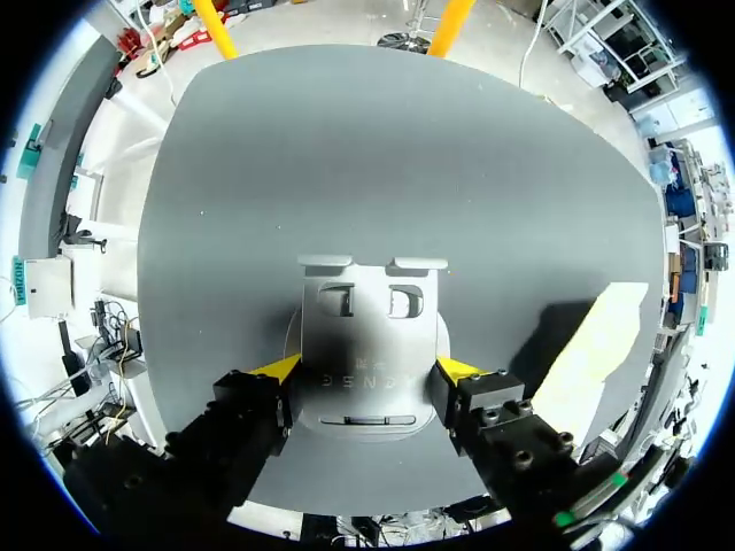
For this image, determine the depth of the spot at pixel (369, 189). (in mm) 226 millimetres
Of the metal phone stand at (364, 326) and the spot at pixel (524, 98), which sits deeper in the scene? the spot at pixel (524, 98)
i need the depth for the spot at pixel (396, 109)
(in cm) 22.6 centimetres
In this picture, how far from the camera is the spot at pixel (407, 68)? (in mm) 226 millimetres
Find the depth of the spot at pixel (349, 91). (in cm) 22.1 centimetres
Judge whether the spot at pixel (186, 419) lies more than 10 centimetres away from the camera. yep
